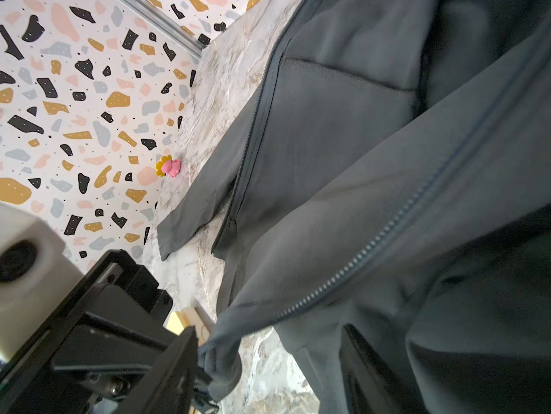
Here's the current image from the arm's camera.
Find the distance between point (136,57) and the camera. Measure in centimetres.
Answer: I'd estimate 64.9 centimetres.
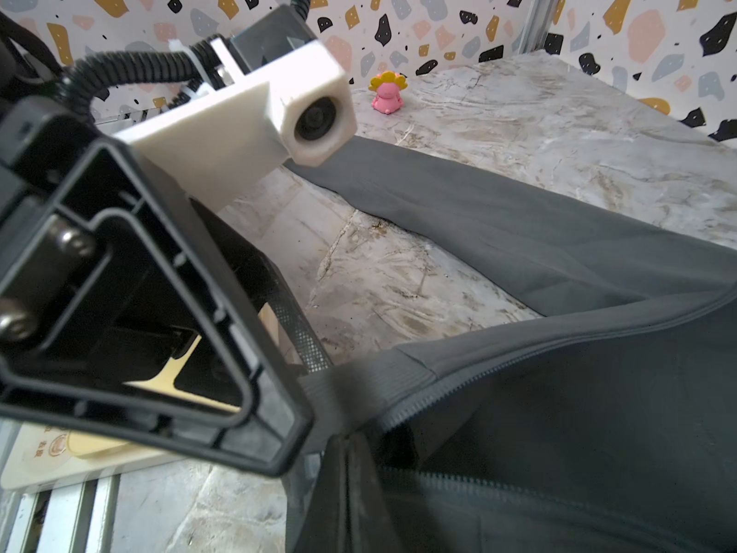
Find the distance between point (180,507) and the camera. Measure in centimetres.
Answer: I'd estimate 19.0 centimetres.
